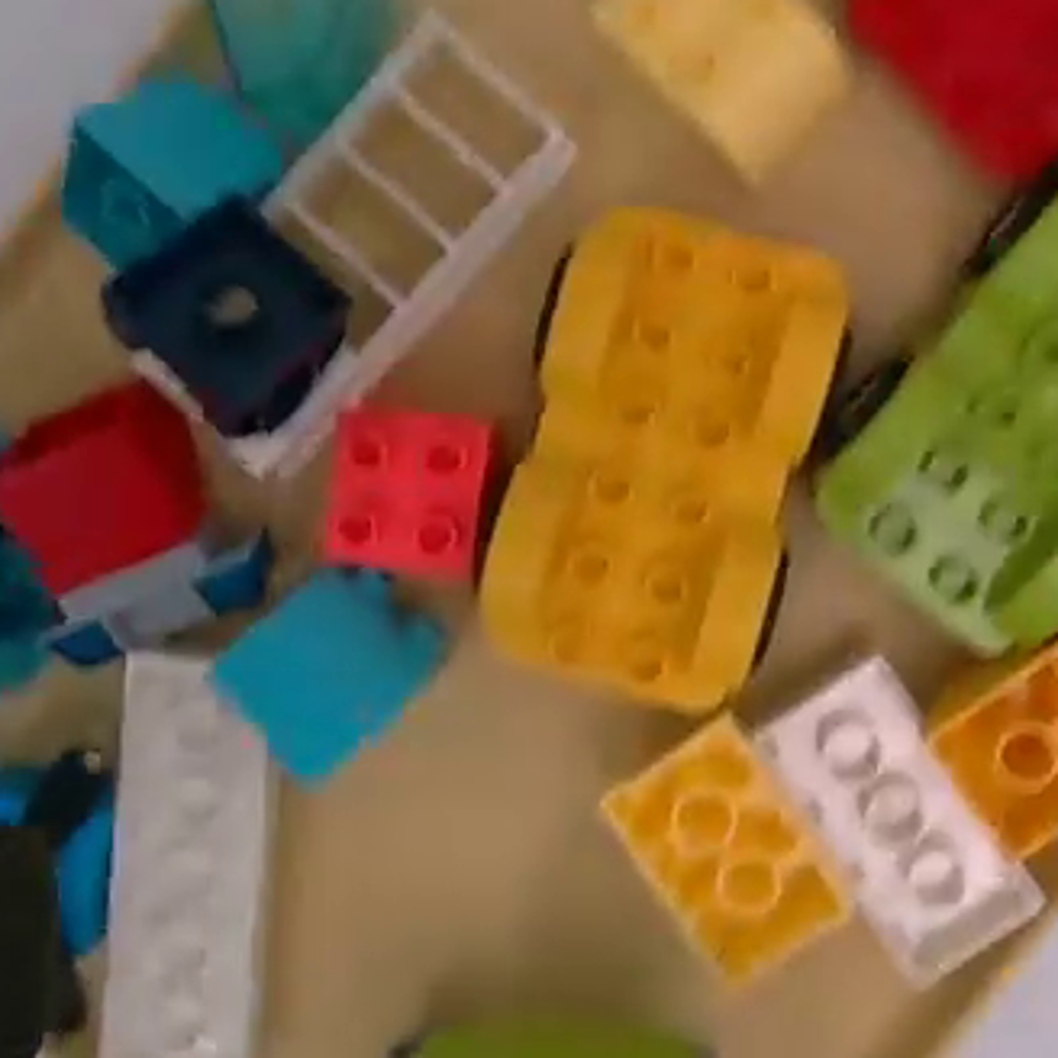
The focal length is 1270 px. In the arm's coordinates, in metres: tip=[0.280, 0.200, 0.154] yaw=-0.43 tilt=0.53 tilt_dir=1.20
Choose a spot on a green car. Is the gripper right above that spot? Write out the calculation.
Green car: pixel (1046, 395)
Where the gripper would land: (689, 655)
Gap right in the picture ~ 0.073 m
Gap up in the picture ~ 0.052 m
Picture right, in the arm's axes = (cos(yaw), sin(yaw)) = (cos(-0.43), sin(-0.43)) = (0.909, -0.417)
Picture up, in the arm's axes = (-sin(yaw), cos(yaw)) = (0.417, 0.909)
Move = gap right * picture right + gap up * picture up = 0.073 * (0.909, -0.417) + 0.052 * (0.417, 0.909) = (0.088, 0.017) m
New position = tip + move = (0.280, 0.200) + (0.088, 0.017) = (0.368, 0.217) m
Distance to move = sqrt(0.088**2 + 0.017**2) = 0.090 m
Lined up (within 0.02 m)? 0.090 >= 0.02, so no
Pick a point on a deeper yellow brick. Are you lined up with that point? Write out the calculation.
Deeper yellow brick: pixel (724, 846)
Where the gripper would land: (689, 655)
Gap right in the picture ~ 0.007 m
Gap up in the picture ~ -0.040 m
Picture right, in the arm's axes = (cos(yaw), sin(yaw)) = (cos(-0.43), sin(-0.43)) = (0.909, -0.417)
Picture up, in the arm's axes = (-sin(yaw), cos(yaw)) = (0.417, 0.909)
Move = gap right * picture right + gap up * picture up = 0.007 * (0.909, -0.417) + (-0.040) * (0.417, 0.909) = (-0.010, -0.039) m
New position = tip + move = (0.280, 0.200) + (-0.010, -0.039) = (0.270, 0.161) m
Distance to move = sqrt((-0.010)**2 + (-0.039)**2) = 0.040 m
Lined up (within 0.02 m)? 0.040 >= 0.02, so no
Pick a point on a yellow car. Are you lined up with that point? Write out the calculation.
Yellow car: pixel (678, 349)
Where the gripper would land: (689, 655)
Gap right in the picture ~ -0.001 m
Gap up in the picture ~ 0.062 m
Picture right, in the arm's axes = (cos(yaw), sin(yaw)) = (cos(-0.43), sin(-0.43)) = (0.909, -0.417)
Picture up, in the arm's axes = (-sin(yaw), cos(yaw)) = (0.417, 0.909)
Move = gap right * picture right + gap up * picture up = -0.001 * (0.909, -0.417) + 0.062 * (0.417, 0.909) = (0.025, 0.057) m
New position = tip + move = (0.280, 0.200) + (0.025, 0.057) = (0.305, 0.257) m
Distance to move = sqrt(0.025**2 + 0.057**2) = 0.062 m
Lined up (within 0.02 m)? 0.062 >= 0.02, so no
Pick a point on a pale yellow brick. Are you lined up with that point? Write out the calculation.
Pale yellow brick: pixel (717, 40)
Where the gripper would land: (689, 655)
Gap right in the picture ~ 0.007 m
Gap up in the picture ~ 0.125 m
Picture right, in the arm's axes = (cos(yaw), sin(yaw)) = (cos(-0.43), sin(-0.43)) = (0.909, -0.417)
Picture up, in the arm's axes = (-sin(yaw), cos(yaw)) = (0.417, 0.909)
Move = gap right * picture right + gap up * picture up = 0.007 * (0.909, -0.417) + 0.125 * (0.417, 0.909) = (0.058, 0.111) m
New position = tip + move = (0.280, 0.200) + (0.058, 0.111) = (0.338, 0.311) m
Distance to move = sqrt(0.058**2 + 0.111**2) = 0.125 m
Lined up (within 0.02 m)? 0.125 >= 0.02, so no
